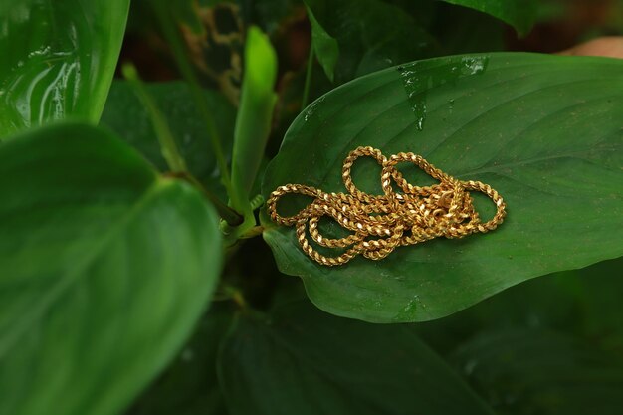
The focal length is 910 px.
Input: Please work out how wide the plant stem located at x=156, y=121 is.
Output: 0.4 centimeters
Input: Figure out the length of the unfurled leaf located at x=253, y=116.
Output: 5.4 centimeters
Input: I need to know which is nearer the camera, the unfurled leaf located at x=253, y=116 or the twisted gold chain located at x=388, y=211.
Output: The unfurled leaf
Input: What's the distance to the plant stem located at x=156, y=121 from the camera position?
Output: 25.8 centimeters
